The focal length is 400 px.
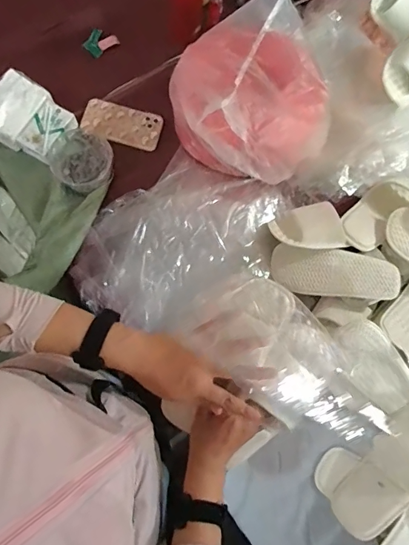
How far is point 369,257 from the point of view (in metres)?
0.723

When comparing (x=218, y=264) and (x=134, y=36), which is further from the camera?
(x=134, y=36)

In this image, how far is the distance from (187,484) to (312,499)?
1.088 feet

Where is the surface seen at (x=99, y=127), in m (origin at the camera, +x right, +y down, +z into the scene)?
(-0.214, -0.295, 0.809)

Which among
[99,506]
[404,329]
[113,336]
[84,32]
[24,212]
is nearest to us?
[99,506]

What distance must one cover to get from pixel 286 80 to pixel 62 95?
0.490 m

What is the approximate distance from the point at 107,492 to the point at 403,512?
1.713 feet

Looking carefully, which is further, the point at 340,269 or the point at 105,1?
the point at 105,1

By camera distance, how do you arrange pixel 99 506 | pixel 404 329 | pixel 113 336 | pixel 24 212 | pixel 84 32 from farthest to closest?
pixel 84 32 → pixel 24 212 → pixel 404 329 → pixel 113 336 → pixel 99 506

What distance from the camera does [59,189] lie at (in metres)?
0.761

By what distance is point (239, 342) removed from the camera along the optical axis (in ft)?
1.557

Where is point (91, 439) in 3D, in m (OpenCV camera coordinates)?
(-0.092, 0.136, 0.322)

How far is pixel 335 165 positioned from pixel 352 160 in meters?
0.034

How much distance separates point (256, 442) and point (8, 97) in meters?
0.739

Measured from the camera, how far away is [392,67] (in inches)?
30.59

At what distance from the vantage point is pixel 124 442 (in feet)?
1.127

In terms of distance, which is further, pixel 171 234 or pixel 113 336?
pixel 171 234

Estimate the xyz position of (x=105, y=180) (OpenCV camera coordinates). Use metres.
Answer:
(-0.188, -0.175, 0.755)

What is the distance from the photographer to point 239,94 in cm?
65.5

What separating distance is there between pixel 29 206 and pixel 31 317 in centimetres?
42.6

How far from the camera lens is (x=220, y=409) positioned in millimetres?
447

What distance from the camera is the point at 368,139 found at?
787 millimetres

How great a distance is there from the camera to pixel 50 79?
0.870 metres
